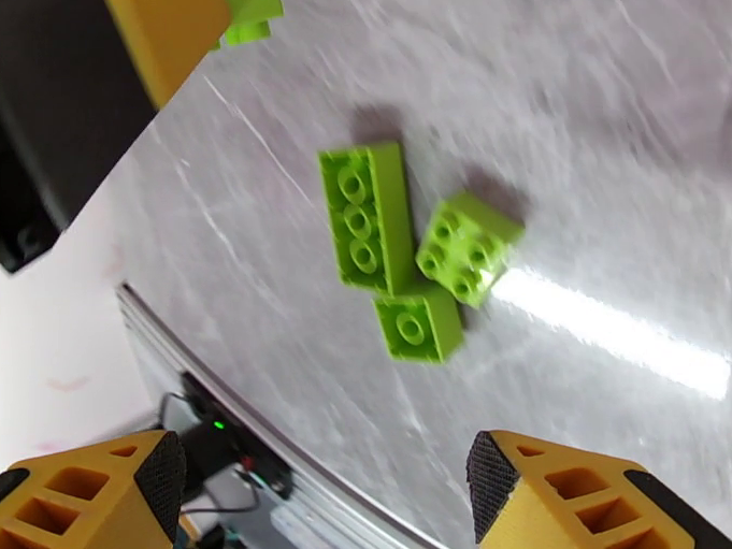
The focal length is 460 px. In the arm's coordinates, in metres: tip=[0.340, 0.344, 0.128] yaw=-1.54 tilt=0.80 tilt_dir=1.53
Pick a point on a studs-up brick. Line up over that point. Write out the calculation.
Studs-up brick: pixel (470, 236)
Going straight down, the gripper lands at: (541, 270)
Error right in the picture ≈ -0.024 m
Error up in the picture ≈ 0.014 m
Picture right, in the arm's axes = (cos(yaw), sin(yaw)) = (cos(-1.54), sin(-1.54)) = (0.031, -1.000)
Picture up, in the arm's axes = (-sin(yaw), cos(yaw)) = (1.000, 0.031)
Move = error right × picture right + error up × picture up = -0.024 × (0.031, -1.000) + 0.014 × (1.000, 0.031) = (0.013, 0.024) m
Target = tip + move = (0.340, 0.344) + (0.013, 0.024) = (0.353, 0.368) m
Distance to move = √(0.013² + 0.024²) = 0.027 m
Lined up before the move (within 0.02 m)? 0.027 ≥ 0.02, so no
